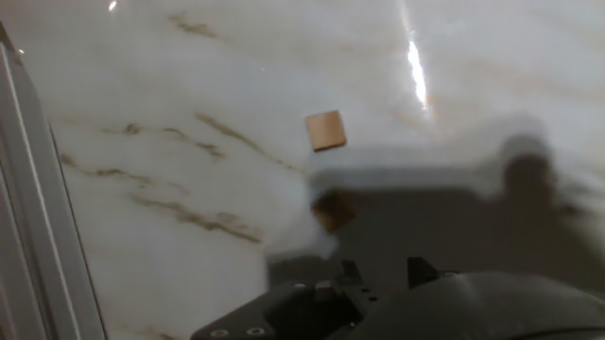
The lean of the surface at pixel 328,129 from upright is 88 deg.
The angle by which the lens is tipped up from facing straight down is 11 deg.
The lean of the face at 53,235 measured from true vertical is 88 deg.
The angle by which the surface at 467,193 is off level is 0 deg.
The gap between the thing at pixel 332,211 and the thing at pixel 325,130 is 2.6 cm.
